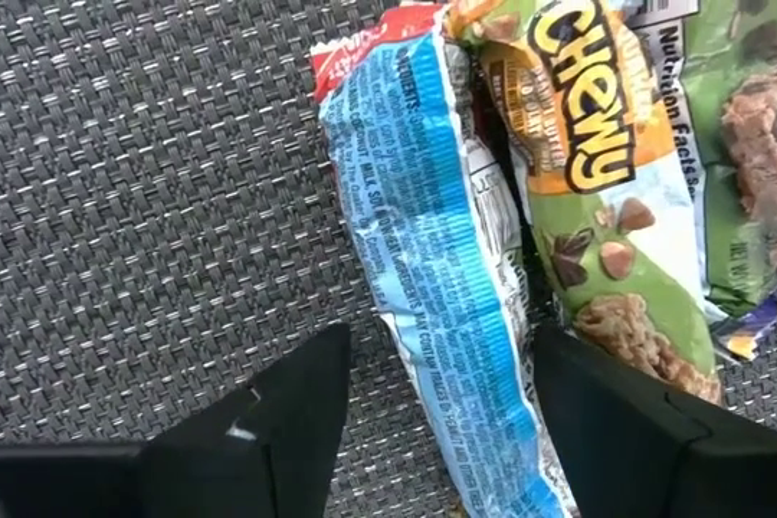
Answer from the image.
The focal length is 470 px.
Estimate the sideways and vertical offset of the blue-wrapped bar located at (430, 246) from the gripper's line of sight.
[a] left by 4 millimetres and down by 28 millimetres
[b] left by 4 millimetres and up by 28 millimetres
b
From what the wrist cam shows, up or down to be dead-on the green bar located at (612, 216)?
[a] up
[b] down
a
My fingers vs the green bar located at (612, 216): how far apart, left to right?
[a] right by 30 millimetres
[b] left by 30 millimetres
a
